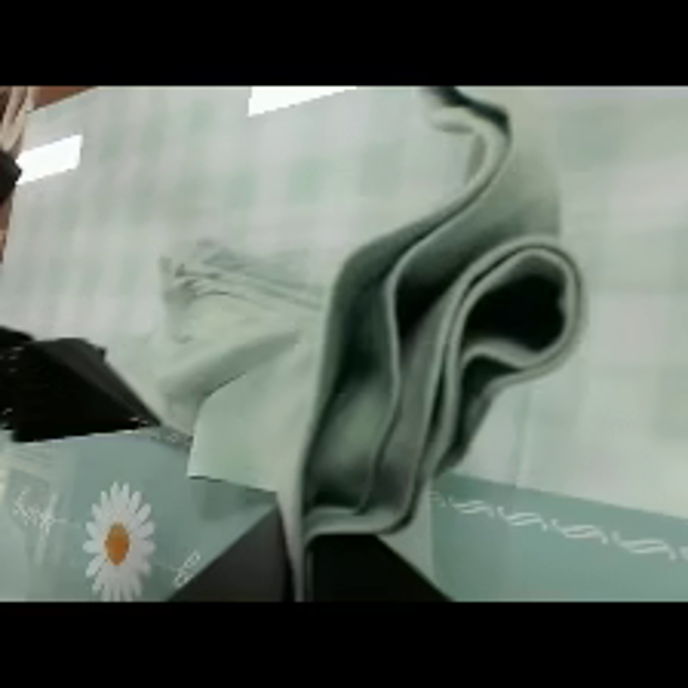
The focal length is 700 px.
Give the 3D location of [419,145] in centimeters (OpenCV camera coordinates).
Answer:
(8.5, -16.7, 49.6)

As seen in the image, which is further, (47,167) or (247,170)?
(47,167)

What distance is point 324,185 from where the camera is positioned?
0.56 m

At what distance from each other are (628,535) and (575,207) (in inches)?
7.46

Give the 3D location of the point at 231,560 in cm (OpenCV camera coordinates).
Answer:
(-1.4, 3.8, 15.0)

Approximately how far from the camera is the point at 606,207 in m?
0.40

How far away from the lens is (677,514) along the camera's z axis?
36.1cm

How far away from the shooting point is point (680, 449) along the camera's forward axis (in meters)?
0.36

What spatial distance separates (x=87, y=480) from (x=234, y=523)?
8.73 inches

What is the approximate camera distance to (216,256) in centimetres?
62.0

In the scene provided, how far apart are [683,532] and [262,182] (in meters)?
0.42

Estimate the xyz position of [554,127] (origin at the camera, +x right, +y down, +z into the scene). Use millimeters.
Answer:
(156, -156, 430)

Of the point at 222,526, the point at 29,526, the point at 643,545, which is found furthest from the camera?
the point at 29,526

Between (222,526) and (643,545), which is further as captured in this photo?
(222,526)

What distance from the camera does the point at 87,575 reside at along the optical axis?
2.272ft

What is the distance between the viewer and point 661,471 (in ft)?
1.21

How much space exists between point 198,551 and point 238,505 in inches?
2.39

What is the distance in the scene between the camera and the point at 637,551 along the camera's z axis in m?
0.37

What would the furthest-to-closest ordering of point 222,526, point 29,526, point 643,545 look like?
point 29,526, point 222,526, point 643,545

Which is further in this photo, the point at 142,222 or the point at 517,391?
the point at 142,222

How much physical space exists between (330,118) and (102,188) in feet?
1.07

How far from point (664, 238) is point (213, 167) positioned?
0.41 m

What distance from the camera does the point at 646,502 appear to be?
37.2 cm
